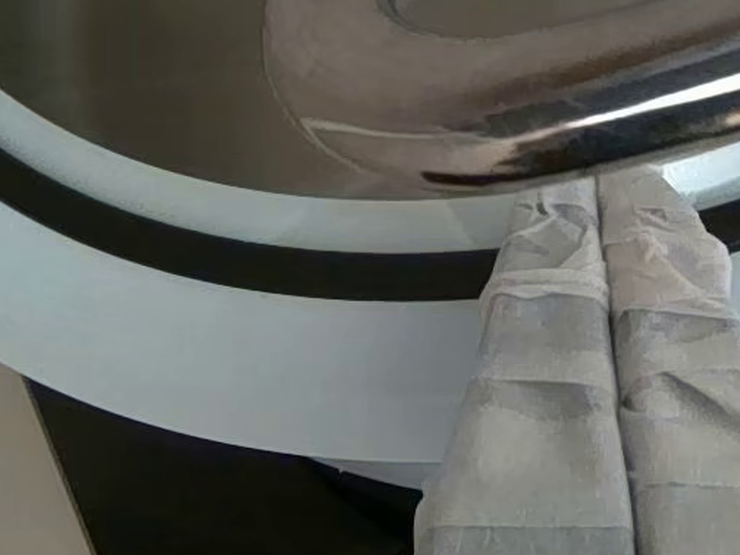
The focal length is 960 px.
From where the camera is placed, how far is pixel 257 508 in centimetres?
25.3

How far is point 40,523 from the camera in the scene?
0.894 feet

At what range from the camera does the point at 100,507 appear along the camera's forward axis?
26.8 centimetres

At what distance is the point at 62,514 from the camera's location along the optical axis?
0.271 m

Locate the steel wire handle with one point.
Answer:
(516, 88)

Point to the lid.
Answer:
(191, 309)
